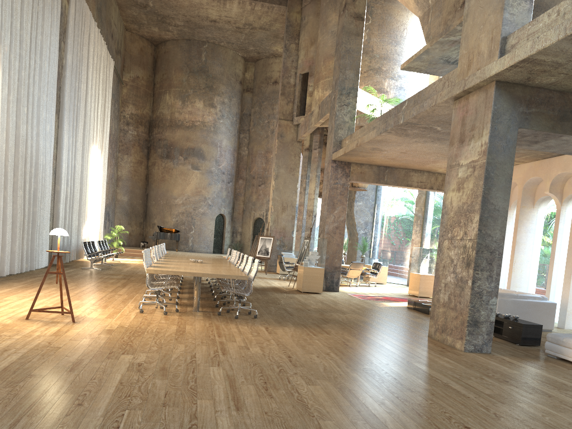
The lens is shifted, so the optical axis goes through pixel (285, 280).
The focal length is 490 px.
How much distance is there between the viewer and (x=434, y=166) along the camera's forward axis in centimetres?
1387

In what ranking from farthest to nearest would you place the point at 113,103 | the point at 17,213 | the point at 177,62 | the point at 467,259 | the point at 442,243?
the point at 177,62 → the point at 113,103 → the point at 17,213 → the point at 442,243 → the point at 467,259

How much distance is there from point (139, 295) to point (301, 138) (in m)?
12.6

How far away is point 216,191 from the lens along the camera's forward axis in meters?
27.3

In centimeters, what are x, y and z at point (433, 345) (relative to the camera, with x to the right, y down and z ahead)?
(223, 98, 744)

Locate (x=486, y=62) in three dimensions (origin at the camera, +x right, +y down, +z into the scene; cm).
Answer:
(289, -314, 708)

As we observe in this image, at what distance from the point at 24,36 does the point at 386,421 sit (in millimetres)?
11560

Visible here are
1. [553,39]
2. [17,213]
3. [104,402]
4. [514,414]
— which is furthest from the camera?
[17,213]

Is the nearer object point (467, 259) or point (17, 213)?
point (467, 259)

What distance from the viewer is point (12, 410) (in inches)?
139

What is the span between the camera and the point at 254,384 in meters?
4.67

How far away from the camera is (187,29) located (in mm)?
24801

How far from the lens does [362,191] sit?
21261 millimetres

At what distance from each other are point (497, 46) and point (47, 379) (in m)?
6.99

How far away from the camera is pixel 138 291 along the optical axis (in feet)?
35.3

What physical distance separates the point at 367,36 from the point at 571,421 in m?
16.0

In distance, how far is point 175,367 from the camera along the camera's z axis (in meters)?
4.99

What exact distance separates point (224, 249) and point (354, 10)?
53.9 ft

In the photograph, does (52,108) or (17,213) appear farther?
(52,108)

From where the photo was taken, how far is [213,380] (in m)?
4.66

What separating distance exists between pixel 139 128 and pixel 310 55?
11.2 meters

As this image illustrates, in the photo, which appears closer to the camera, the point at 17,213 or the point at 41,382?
the point at 41,382

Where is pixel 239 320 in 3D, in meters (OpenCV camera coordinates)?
(-0.78, 0.66, 8.19)
